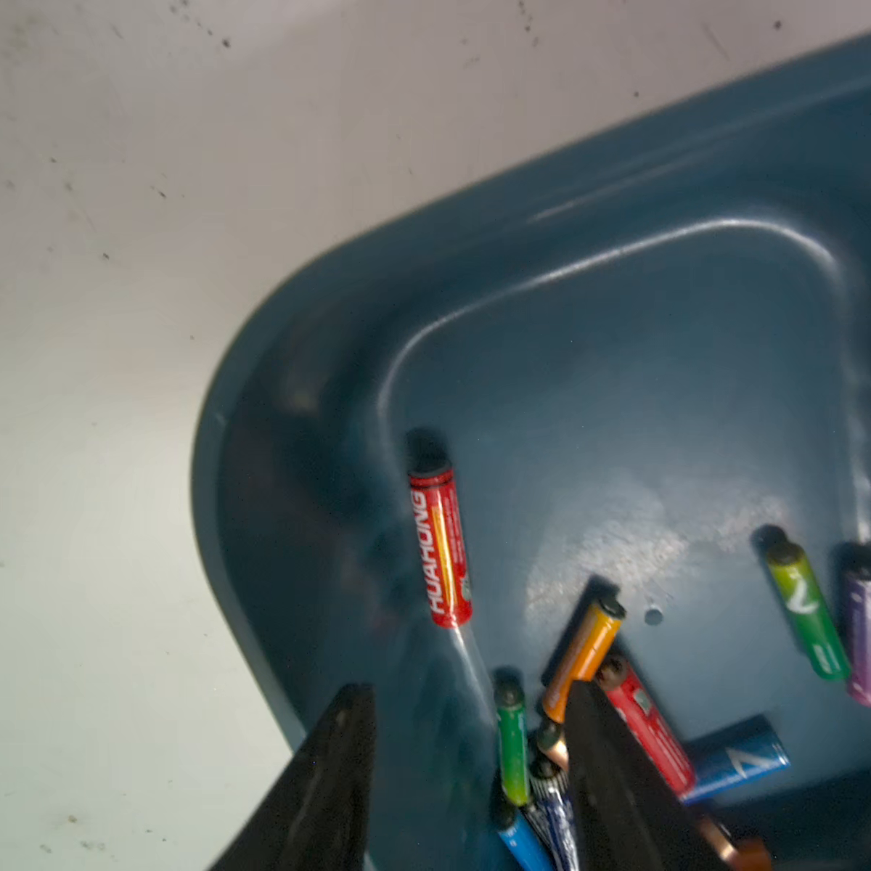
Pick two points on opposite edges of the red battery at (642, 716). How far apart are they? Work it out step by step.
Actual size ≈ 5.3 cm
Endpoints: (604, 660), (690, 788)
Size in the image = sqrt((690 - 604)^2 + (788 - 660)^2) = 154 px
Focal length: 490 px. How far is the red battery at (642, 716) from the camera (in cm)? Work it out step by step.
Depth = focal length * actual size / size in the image = 490 * 5.3 / 154 = 16.9 cm
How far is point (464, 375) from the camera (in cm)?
13.8
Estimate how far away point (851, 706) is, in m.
0.159
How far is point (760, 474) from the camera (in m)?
0.139
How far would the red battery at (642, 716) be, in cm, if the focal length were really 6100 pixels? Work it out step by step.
Depth = focal length * actual size / size in the image = 6100 * 5.3 / 154 = 209.9 cm
